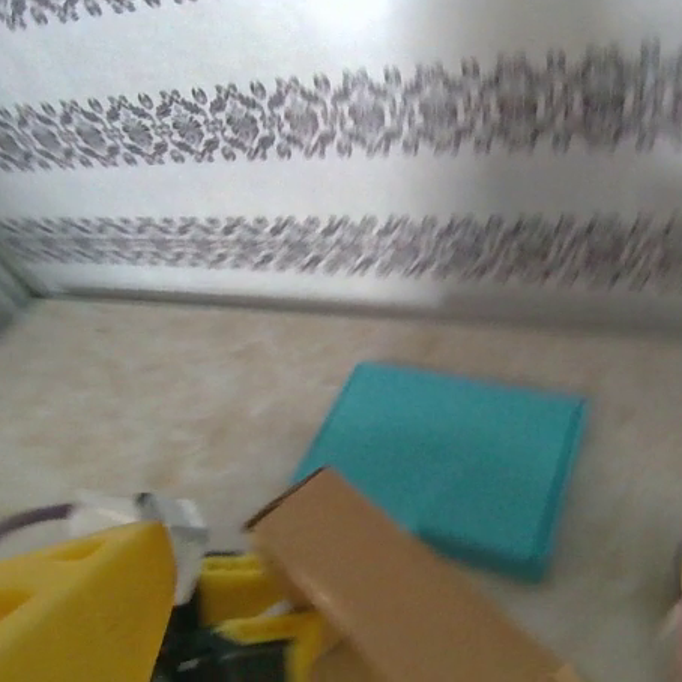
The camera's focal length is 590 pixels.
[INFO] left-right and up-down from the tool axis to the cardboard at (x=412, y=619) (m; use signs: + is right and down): -0.006, 0.139
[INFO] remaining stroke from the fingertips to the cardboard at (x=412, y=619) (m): 0.096
